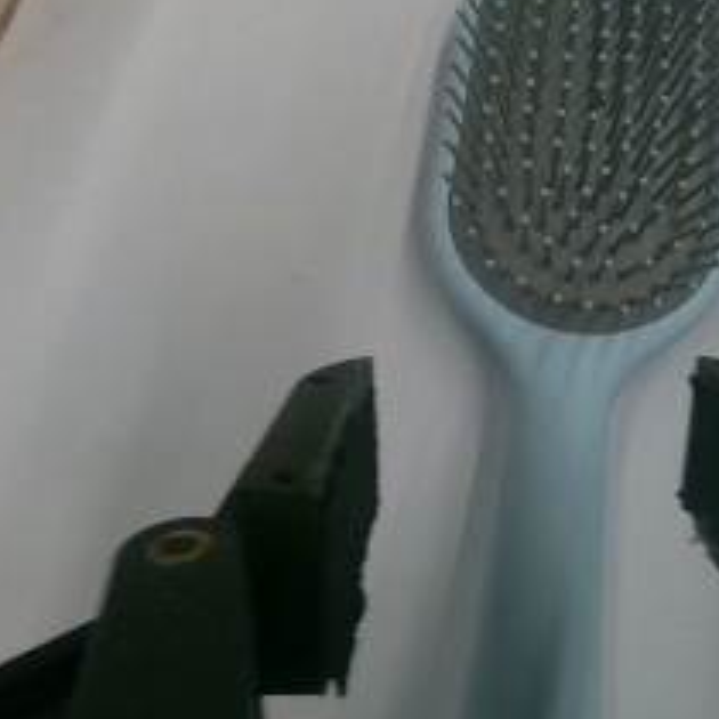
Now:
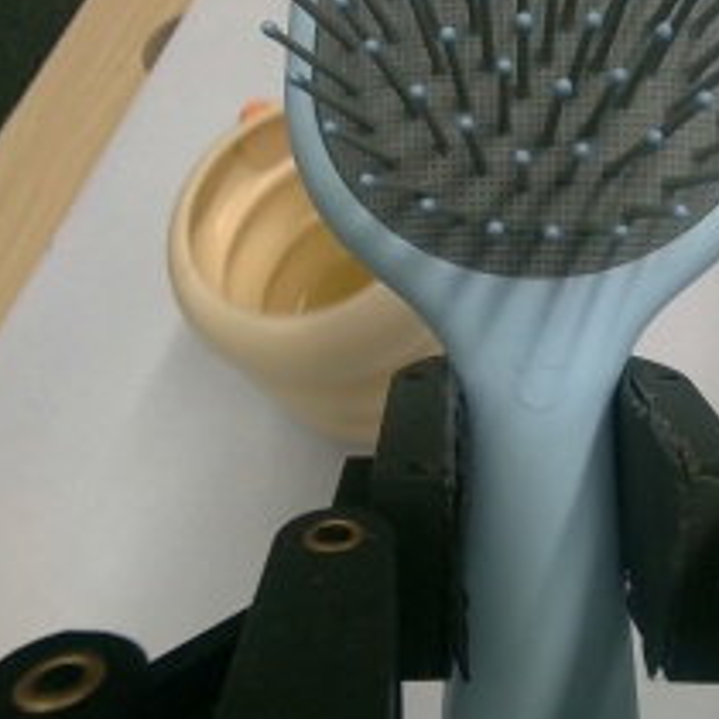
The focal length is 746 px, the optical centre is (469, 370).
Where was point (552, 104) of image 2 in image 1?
moved
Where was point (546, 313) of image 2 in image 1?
moved
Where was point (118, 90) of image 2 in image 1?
out of view
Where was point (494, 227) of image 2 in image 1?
moved
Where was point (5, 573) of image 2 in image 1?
out of view
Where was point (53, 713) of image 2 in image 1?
on the gripper
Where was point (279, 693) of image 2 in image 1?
on the gripper
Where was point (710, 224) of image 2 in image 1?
moved
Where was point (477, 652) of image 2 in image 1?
on the gripper
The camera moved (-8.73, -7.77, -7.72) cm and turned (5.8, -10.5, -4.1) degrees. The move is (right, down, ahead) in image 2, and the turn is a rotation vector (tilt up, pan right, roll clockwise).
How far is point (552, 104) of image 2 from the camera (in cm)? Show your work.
Same point in image 1: it moved, so can't triangulate
Depth by eye ~ 8.8 cm
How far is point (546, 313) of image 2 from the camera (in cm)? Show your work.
Same point in image 1: it moved, so can't triangulate
Depth by eye ~ 9.0 cm
